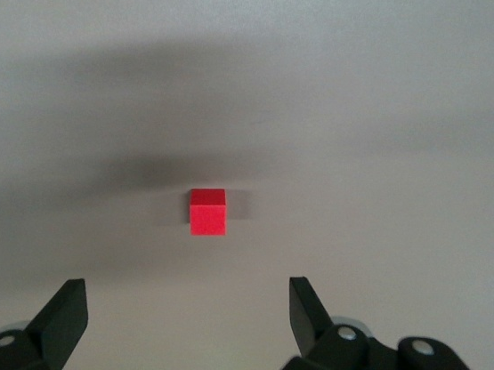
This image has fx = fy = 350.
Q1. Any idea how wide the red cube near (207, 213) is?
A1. 1.5 in

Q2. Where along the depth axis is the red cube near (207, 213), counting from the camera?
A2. 13.2 in

